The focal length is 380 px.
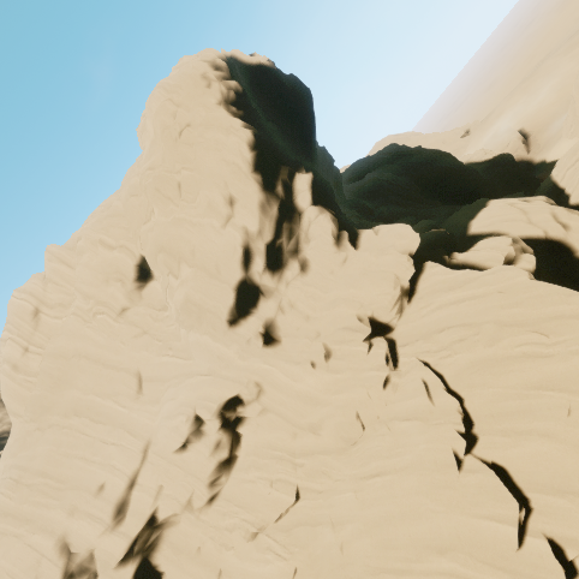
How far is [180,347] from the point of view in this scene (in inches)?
1036

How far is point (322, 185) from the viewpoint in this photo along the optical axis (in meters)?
23.6

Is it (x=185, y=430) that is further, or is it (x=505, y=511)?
(x=185, y=430)

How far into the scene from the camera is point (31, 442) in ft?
98.7

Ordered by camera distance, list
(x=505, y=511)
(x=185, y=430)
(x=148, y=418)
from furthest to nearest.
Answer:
1. (x=148, y=418)
2. (x=185, y=430)
3. (x=505, y=511)

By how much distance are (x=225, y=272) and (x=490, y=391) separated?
14406 millimetres

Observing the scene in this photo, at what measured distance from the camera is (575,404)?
14.0 metres

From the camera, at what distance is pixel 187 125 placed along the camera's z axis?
903 inches

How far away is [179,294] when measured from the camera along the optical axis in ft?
75.6

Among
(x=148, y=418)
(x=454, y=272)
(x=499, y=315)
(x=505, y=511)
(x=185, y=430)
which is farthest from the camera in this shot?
(x=148, y=418)

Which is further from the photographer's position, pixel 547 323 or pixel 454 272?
pixel 454 272

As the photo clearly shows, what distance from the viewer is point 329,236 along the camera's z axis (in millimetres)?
22351

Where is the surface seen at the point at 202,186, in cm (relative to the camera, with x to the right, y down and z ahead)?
(-495, -595, 2176)

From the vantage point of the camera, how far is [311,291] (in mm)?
22749

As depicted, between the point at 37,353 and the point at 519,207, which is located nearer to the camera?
the point at 519,207

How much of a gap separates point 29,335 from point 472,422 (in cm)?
3501

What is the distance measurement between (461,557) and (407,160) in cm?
4578

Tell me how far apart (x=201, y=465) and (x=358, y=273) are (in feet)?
47.2

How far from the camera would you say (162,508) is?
24157 mm

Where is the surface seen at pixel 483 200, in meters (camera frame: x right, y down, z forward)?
(16.17, -7.52, 30.61)

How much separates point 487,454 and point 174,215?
19.4 meters

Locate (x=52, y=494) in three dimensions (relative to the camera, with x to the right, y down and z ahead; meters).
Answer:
(-14.36, 12.27, 25.56)

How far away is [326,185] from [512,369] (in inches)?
566
